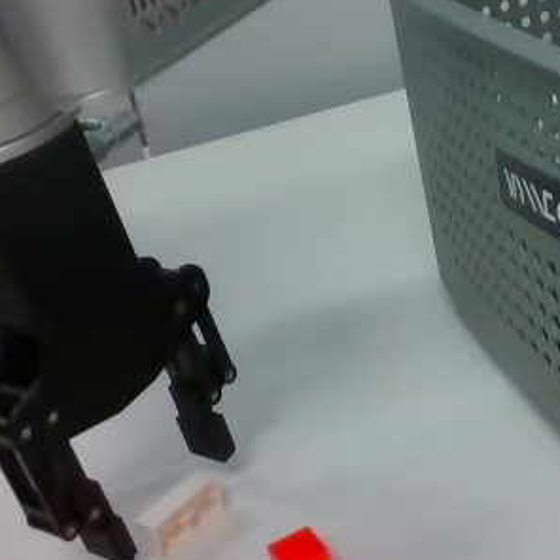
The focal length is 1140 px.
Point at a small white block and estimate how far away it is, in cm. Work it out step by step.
Pixel: (193, 502)
Opposite edges: (140, 549), (216, 483)
Apparent span = sqrt((216 - 140)**2 + (549 - 483)**2) = 101 px
Physical span ~ 3.6 cm
Depth = focal length * physical span / apparent span = 1140 * 3.6 / 101 = 40.6 cm
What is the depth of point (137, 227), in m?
0.68
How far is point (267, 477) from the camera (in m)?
0.44
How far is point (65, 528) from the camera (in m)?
0.37
